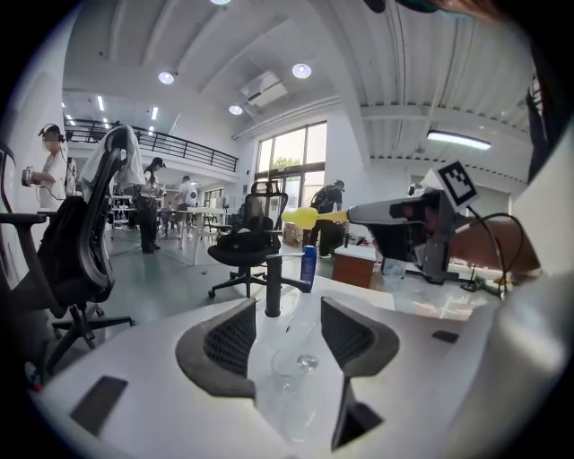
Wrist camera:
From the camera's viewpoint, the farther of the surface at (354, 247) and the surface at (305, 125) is the surface at (305, 125).
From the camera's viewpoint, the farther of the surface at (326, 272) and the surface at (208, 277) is the surface at (326, 272).
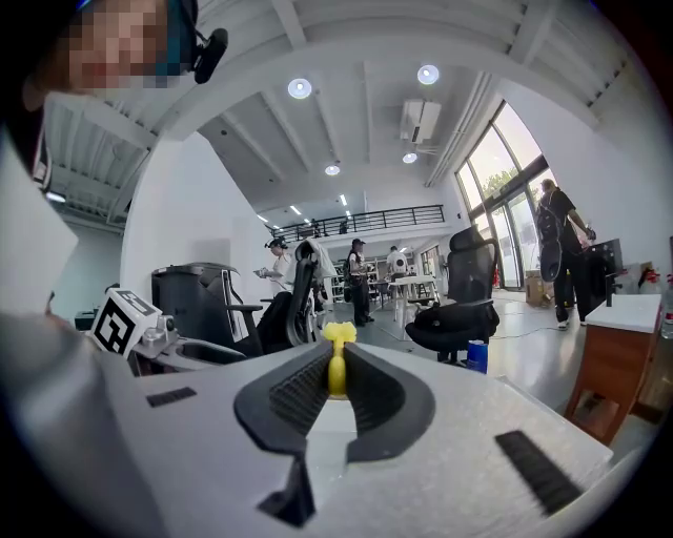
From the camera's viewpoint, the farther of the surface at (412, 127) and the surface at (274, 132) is the surface at (274, 132).
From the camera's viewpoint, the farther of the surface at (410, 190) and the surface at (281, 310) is the surface at (410, 190).
